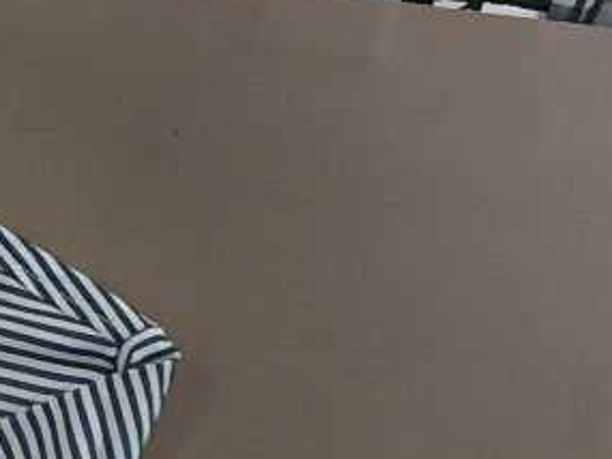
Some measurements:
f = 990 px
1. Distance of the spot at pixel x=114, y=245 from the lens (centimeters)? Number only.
41.8
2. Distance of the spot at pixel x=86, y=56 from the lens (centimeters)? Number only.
45.0
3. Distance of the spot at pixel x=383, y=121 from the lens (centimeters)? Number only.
42.5
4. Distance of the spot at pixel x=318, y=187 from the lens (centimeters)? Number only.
41.7
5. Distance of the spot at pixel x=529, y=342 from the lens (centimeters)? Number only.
38.5
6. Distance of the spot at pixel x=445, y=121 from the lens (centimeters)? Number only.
42.2
